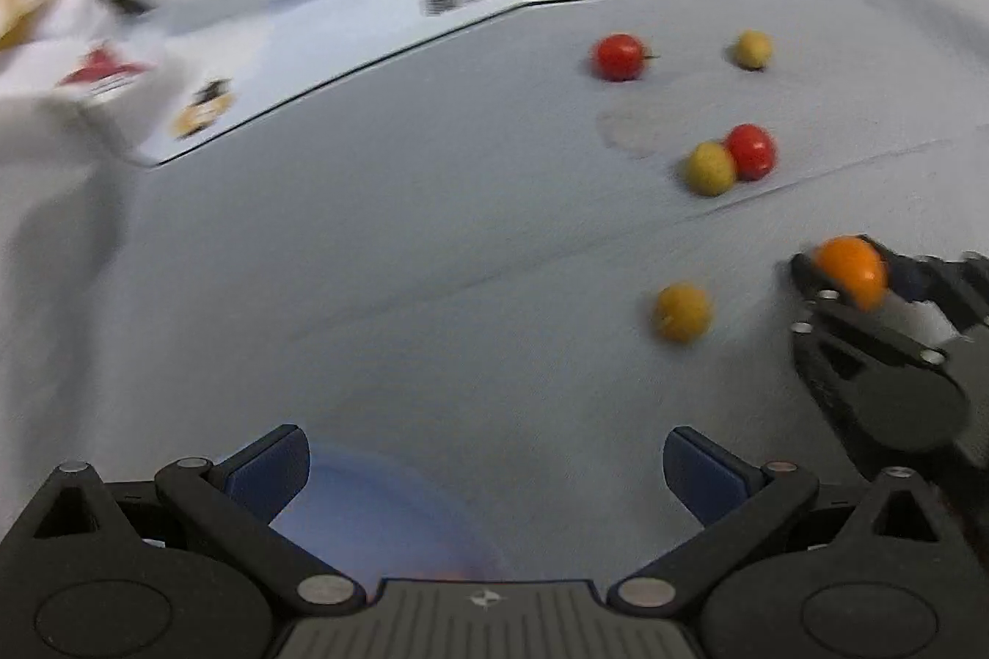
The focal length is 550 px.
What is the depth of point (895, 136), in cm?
26.7
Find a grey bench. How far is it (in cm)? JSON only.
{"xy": [374, 263], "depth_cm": 29.6}
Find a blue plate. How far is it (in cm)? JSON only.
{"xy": [374, 520], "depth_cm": 21.5}
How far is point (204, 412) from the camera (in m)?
0.268
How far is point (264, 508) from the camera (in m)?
0.109
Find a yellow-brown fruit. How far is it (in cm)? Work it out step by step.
Position in the image: (684, 311)
Edges: (672, 343), (692, 284)
Apparent span = √((692 - 672)² + (343 - 284)²) = 62 px
Actual span ≈ 2.8 cm
Distance = focal length · actual span / apparent span = 550 · 2.8 / 62 = 24.8 cm
